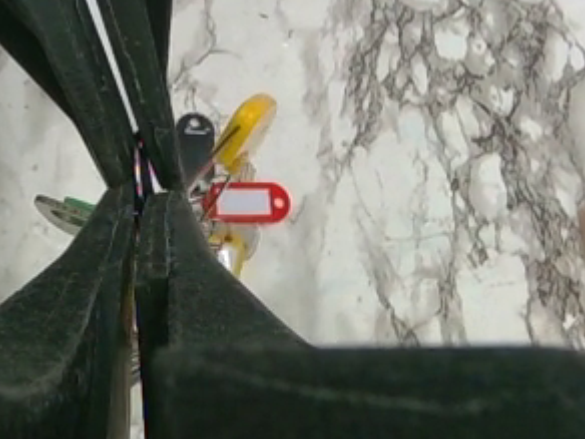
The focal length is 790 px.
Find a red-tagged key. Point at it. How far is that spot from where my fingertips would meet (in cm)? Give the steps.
Where the fingertips would meet: pixel (143, 203), depth ≈ 14.9 cm
Red-tagged key: pixel (259, 203), depth ≈ 43.1 cm
Forward = object depth − fingertip depth = 43.1 − 14.9 = 28.2 cm
Right of the fingertips ≈ 5.0 cm
Down from the fingertips ≈ 3.5 cm
Straight-line distance = √(forward² + right² + down²) = √(28.2² + 5.0² + 3.5²) = 28.9 cm
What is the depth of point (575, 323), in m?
0.425
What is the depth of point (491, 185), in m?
0.452
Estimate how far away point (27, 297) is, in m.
0.092
